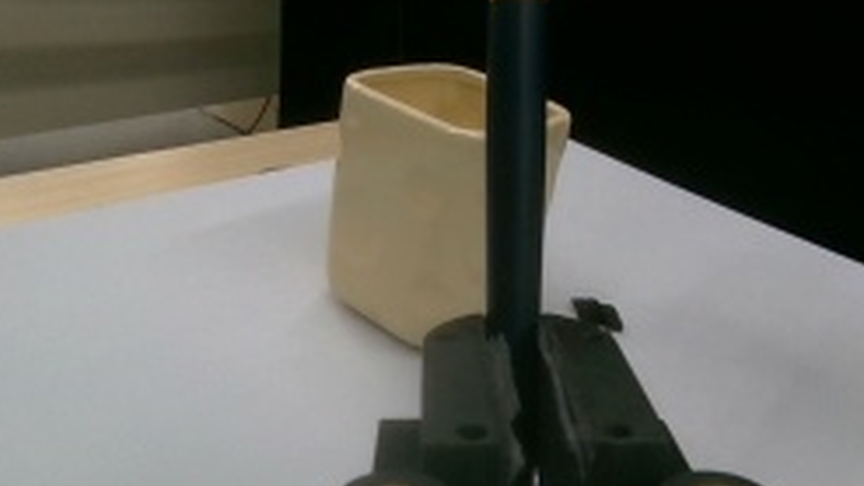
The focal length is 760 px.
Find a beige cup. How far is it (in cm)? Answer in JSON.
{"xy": [407, 229], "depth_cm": 32.5}
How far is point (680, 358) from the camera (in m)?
0.397
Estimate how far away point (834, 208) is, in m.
0.875
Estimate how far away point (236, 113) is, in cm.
179.1
